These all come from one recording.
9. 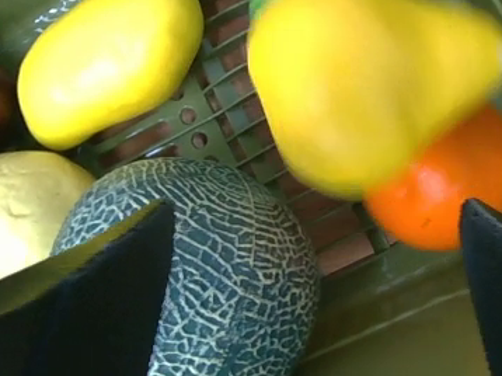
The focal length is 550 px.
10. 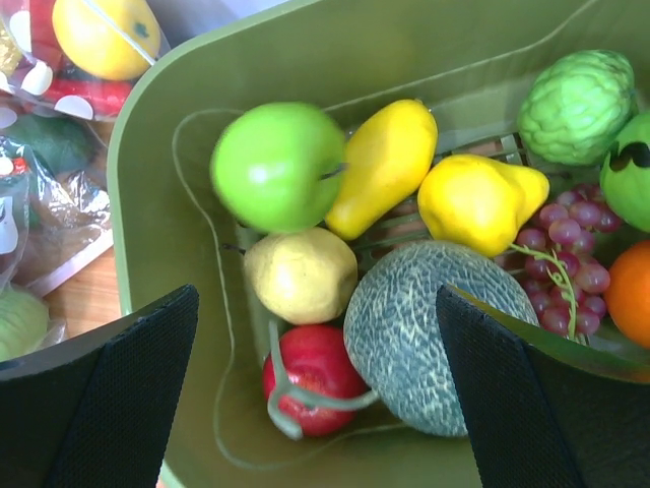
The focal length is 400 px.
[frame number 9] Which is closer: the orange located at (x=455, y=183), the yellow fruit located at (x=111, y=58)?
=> the orange
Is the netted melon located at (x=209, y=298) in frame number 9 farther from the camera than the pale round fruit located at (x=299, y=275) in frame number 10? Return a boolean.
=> false
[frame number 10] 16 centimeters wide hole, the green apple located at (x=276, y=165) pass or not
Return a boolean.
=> true
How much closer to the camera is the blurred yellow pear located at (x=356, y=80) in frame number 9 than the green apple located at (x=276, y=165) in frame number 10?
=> 2.8 centimeters
